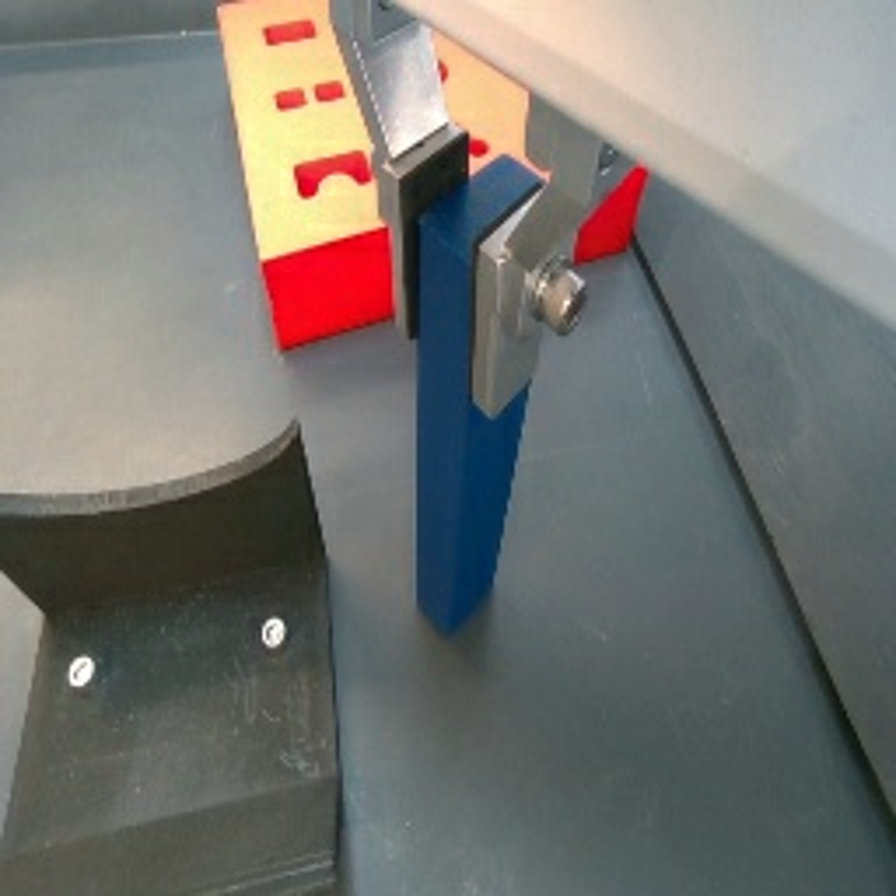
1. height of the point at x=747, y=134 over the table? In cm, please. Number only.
19.6
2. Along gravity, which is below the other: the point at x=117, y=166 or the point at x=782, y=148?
point at x=117, y=166
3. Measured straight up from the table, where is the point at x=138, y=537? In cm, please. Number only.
4.2
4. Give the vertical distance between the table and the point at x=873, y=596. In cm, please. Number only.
2.7
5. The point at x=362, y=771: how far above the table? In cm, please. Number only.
0.0
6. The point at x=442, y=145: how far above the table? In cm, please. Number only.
15.6
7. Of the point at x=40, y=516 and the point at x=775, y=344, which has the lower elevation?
point at x=775, y=344
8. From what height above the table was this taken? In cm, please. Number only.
22.9
